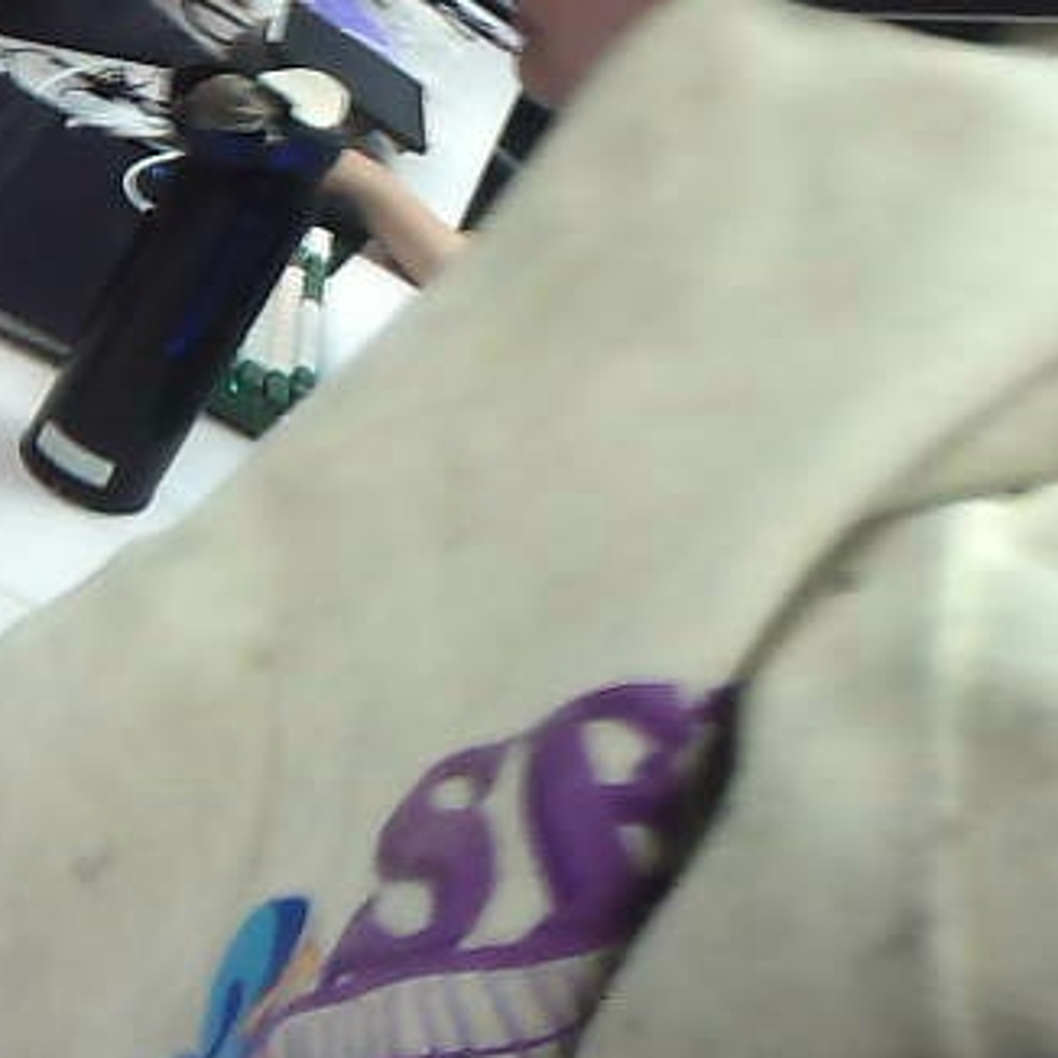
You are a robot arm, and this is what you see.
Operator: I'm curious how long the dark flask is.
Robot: 0.254 m
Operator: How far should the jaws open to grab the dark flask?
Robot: 0.070 m
